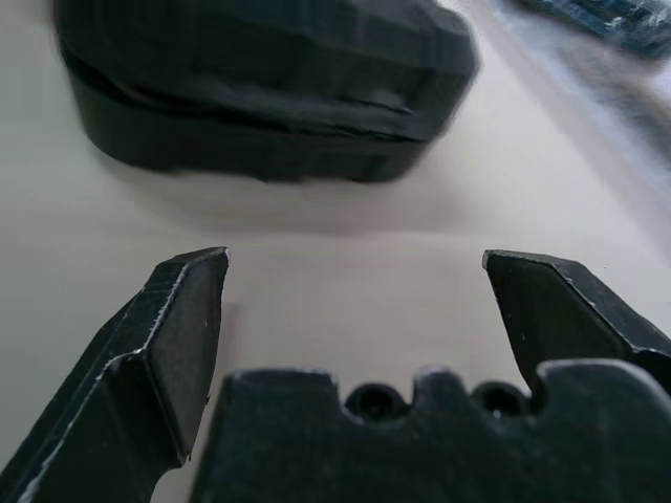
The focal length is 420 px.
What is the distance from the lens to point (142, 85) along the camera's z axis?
0.357 ft

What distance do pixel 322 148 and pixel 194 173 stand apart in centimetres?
4.3

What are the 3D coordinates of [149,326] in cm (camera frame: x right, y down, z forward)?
(-2.7, 1.1, 6.1)

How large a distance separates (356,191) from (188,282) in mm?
97

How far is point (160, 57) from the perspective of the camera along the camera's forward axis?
0.347 ft

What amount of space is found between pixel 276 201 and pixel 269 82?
0.124ft

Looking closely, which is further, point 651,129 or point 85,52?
point 651,129

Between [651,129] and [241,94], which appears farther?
[651,129]

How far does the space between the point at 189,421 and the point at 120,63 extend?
0.090 m

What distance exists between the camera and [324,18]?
4.47 inches

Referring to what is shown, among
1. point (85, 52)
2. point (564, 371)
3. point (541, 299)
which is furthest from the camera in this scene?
point (85, 52)

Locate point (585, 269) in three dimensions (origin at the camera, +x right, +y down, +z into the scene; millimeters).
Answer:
(47, 3, 76)

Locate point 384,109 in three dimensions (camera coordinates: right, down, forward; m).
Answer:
(0.018, -0.049, 0.141)

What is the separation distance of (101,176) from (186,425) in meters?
0.085

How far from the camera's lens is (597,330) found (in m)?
0.065

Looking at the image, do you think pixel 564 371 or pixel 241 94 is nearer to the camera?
pixel 564 371

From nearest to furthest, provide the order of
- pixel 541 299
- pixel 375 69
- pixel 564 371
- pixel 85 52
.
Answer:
pixel 564 371 < pixel 541 299 < pixel 85 52 < pixel 375 69

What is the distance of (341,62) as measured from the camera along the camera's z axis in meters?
0.122

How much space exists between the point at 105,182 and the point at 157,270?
61 millimetres

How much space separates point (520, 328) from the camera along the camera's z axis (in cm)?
8.8

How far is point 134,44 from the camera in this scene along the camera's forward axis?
10.3cm

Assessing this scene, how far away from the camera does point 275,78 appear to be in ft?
0.390

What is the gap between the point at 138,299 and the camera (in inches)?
2.65
